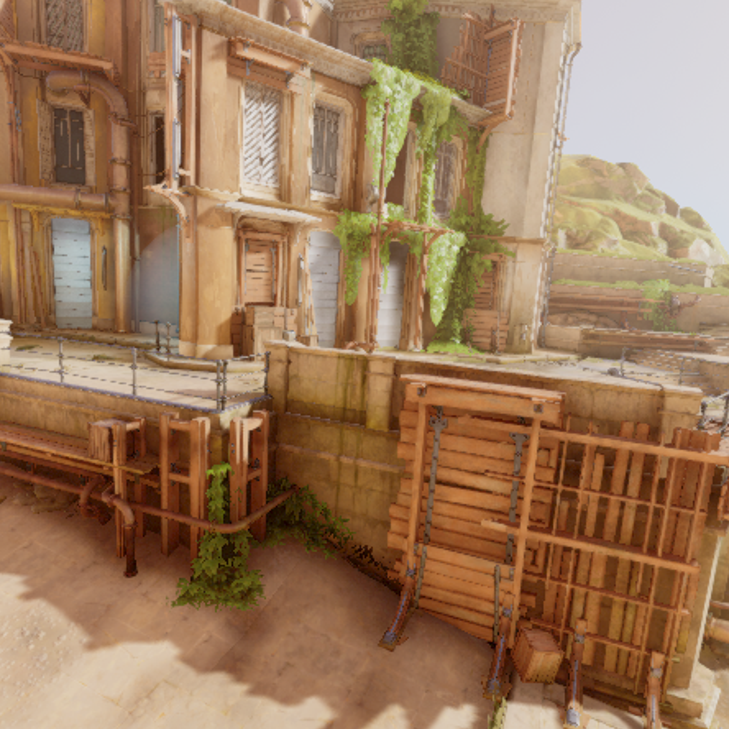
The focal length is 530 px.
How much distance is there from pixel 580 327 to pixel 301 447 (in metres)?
17.6

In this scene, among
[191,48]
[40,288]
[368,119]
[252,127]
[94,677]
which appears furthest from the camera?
[40,288]

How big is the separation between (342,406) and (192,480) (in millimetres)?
3184

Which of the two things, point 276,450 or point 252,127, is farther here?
point 252,127

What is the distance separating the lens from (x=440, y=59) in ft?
65.5

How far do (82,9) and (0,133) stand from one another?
5102 mm

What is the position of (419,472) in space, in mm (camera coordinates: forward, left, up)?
(9729, -1039, -2015)

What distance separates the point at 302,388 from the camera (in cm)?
1113

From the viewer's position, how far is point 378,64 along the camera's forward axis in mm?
16220

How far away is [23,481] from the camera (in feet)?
37.7

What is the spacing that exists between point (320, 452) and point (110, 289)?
1315 centimetres

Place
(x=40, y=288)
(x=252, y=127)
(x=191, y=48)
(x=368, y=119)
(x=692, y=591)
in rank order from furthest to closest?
1. (x=40, y=288)
2. (x=368, y=119)
3. (x=252, y=127)
4. (x=191, y=48)
5. (x=692, y=591)

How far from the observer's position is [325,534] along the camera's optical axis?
11.2 metres

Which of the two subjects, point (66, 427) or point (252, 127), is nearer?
point (66, 427)

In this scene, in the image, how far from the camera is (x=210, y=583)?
9501mm

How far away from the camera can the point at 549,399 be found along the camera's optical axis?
8.41 m

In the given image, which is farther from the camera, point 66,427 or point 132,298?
point 132,298

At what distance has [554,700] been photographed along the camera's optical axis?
855 cm

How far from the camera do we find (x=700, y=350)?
23120 millimetres

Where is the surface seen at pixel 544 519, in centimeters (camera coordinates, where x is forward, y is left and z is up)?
(928, -324, -279)

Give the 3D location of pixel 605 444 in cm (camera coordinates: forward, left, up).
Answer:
(849, -396, -131)

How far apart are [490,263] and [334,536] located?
13543 millimetres

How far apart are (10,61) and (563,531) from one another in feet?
69.3
